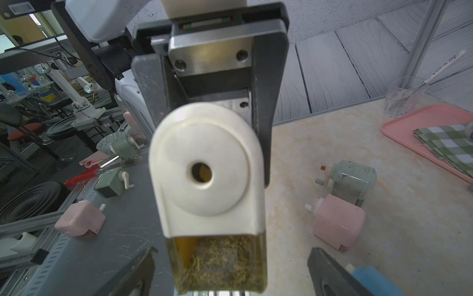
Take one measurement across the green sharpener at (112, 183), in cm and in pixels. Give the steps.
Physical size ≈ 8.3 cm
Opposite edges: (106, 171), (118, 195)
Size in pixels = √((118 − 106)² + (195 − 171)²) = 27 px
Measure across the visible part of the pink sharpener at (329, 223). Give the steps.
Physical size ≈ 8.1 cm
Opposite edges: (321, 238), (344, 200)
Size in pixels = √((344 − 321)² + (238 − 200)²) = 44 px
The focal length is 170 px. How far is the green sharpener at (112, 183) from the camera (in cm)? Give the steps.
Distance from the camera = focal length × physical size ÷ size in pixels = 170 × 8.3 ÷ 27 = 52.3 cm
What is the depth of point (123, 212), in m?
0.477
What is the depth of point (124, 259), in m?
0.381
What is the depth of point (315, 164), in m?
0.444
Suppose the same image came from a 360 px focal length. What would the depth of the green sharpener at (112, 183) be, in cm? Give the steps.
Distance from the camera = focal length × physical size ÷ size in pixels = 360 × 8.3 ÷ 27 = 110.7 cm
